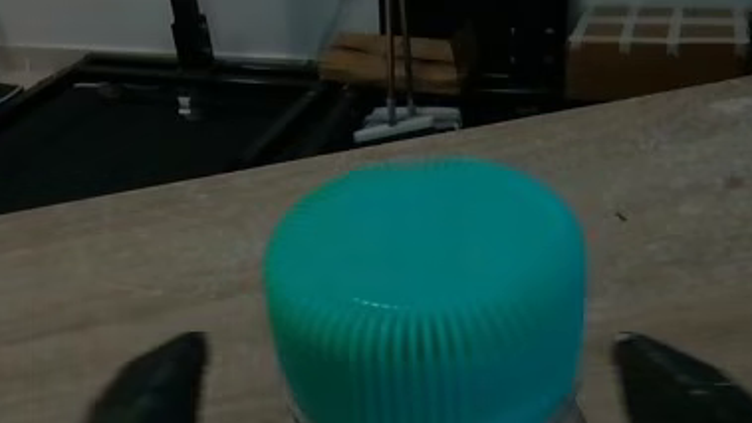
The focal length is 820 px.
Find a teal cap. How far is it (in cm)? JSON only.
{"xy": [425, 284], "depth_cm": 7.1}
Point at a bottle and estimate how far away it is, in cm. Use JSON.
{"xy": [413, 370], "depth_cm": 6.8}
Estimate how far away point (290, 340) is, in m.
0.074
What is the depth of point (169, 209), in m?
0.562
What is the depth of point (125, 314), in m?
0.469
